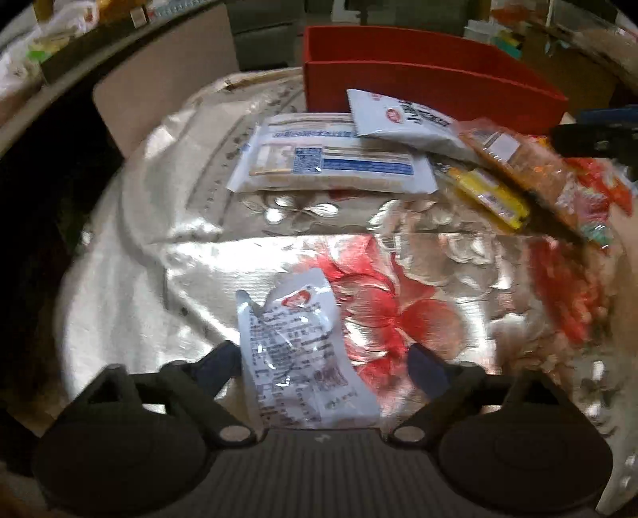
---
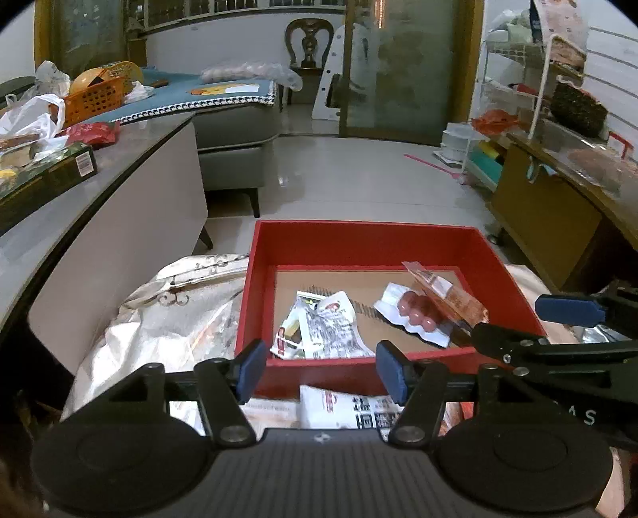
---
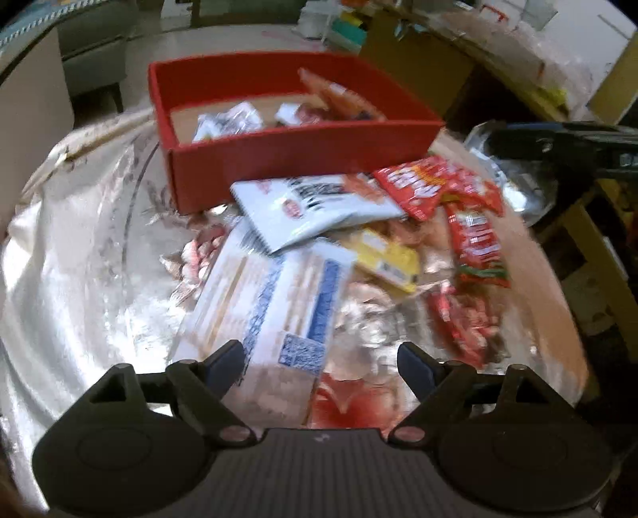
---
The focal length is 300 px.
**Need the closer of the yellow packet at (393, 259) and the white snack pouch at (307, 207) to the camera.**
the white snack pouch

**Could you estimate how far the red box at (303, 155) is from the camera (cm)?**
around 23.3 centimetres

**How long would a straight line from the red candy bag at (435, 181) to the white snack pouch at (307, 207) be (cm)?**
around 16.8 centimetres

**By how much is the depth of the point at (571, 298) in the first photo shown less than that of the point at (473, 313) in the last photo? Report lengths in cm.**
9.9 centimetres

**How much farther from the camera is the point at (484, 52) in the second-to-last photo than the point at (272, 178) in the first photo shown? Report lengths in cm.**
67.4 centimetres

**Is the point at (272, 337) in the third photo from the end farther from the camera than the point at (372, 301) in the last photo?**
no

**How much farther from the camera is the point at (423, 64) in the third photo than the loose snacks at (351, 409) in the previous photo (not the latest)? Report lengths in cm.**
41.7 centimetres

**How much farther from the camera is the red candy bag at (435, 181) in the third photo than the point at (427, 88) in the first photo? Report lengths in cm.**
8.5 centimetres

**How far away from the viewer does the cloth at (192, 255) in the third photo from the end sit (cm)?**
around 18.0 centimetres

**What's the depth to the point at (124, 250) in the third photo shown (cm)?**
around 19.1 centimetres

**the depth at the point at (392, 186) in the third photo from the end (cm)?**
around 19.1 centimetres

